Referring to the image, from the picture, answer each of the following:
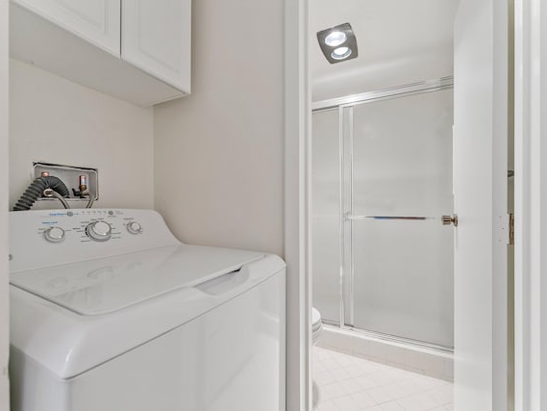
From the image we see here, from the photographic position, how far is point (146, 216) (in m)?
1.10

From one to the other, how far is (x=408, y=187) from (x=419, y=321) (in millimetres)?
983

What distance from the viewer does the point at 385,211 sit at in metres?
2.07

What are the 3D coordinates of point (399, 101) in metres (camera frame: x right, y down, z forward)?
(0.96, -0.79, 2.01)

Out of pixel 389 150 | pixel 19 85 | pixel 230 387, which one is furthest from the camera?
pixel 389 150

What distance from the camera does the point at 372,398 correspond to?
1.48m

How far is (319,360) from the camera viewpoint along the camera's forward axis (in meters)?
1.87

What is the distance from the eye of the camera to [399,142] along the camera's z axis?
2.01 metres

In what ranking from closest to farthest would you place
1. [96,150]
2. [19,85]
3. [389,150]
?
[19,85] < [96,150] < [389,150]

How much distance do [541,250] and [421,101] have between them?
165cm

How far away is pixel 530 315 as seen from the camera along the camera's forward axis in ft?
2.08

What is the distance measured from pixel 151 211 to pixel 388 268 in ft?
5.70

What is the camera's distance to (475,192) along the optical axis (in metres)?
0.90

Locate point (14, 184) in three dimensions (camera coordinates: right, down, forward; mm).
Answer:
(-804, -66, 853)

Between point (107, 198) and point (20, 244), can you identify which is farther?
point (107, 198)

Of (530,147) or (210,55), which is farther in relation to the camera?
(210,55)

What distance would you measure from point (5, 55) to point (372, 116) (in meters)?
2.15

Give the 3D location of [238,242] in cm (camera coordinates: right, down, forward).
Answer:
(-13, 14, 105)

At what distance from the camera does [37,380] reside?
348 millimetres

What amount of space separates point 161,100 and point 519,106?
1.23 metres

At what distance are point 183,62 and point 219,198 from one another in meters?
0.55

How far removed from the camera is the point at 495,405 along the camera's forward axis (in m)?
0.71

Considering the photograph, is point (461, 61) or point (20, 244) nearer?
point (20, 244)
